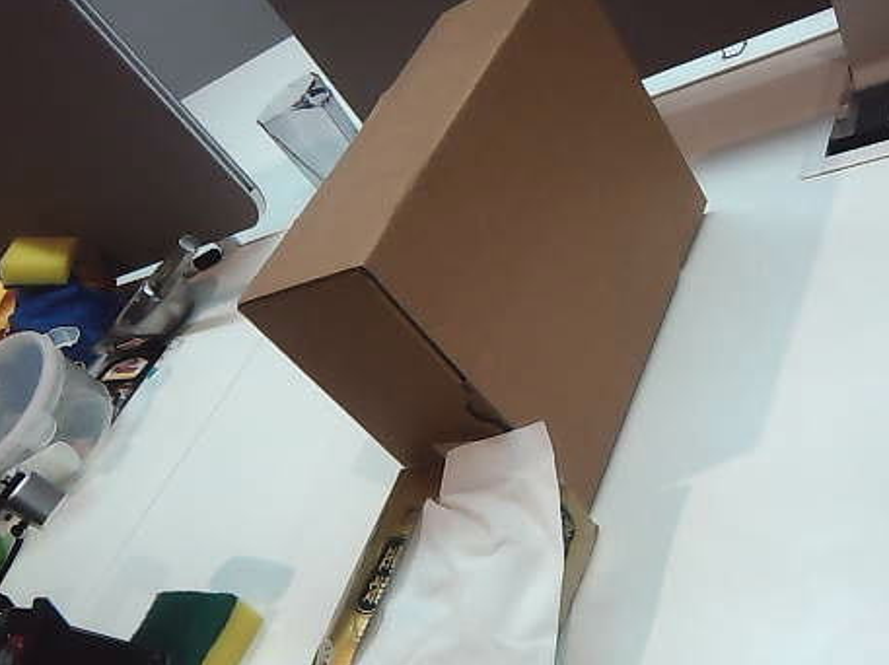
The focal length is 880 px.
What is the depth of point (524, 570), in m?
0.364
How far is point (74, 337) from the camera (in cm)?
93.8
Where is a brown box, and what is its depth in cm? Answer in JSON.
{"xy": [471, 286], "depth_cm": 37.7}
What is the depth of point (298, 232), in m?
0.406
